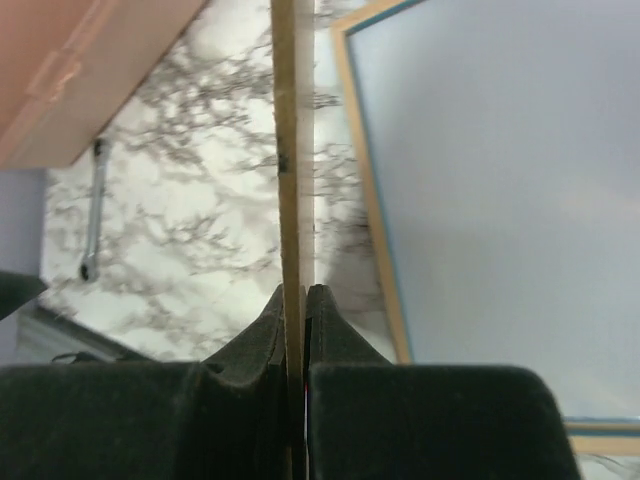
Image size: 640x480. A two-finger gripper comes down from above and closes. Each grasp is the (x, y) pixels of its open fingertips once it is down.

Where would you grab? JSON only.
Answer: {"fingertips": [[364, 259], [404, 254]]}

